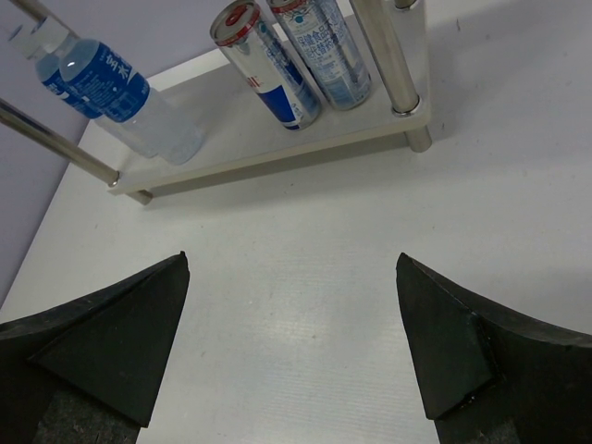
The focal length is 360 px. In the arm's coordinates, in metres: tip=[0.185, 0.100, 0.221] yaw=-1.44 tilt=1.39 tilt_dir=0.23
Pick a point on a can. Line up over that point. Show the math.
Can: pixel (245, 37)
Spot straight below the gripper: (420, 345)
Offset right in the image ≈ -0.072 m
Offset up in the image ≈ 0.237 m
Image right, in the arm's axes = (cos(yaw), sin(yaw)) = (cos(-1.44), sin(-1.44)) = (0.130, -0.991)
Image up, in the arm's axes = (-sin(yaw), cos(yaw)) = (0.991, 0.130)
Move = offset right × image right + offset up × image up = -0.072 × (0.130, -0.991) + 0.237 × (0.991, 0.130) = (0.226, 0.102) m
Goal = tip + move = (0.185, 0.100) + (0.226, 0.102) = (0.411, 0.202) m
Distance to move = √(0.226² + 0.102²) = 0.248 m
Lined up already (within 0.02 m)? 0.248 ≥ 0.02, so no
